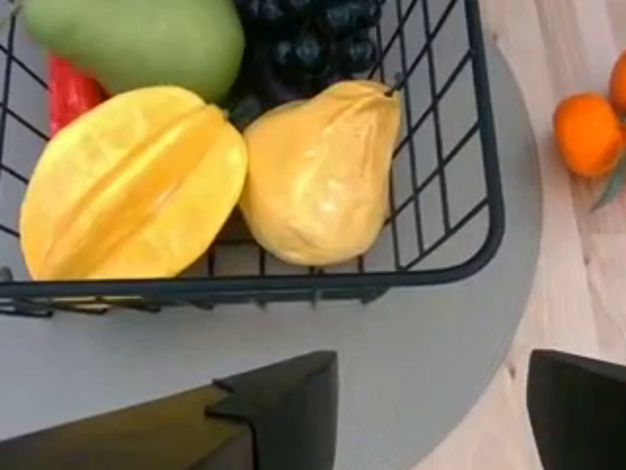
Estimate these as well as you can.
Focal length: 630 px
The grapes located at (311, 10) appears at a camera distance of 312 mm.
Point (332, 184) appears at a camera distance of 293 mm.
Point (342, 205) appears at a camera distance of 294 mm.
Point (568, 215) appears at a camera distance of 375 mm.
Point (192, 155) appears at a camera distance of 280 mm.
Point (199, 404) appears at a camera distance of 70 mm.
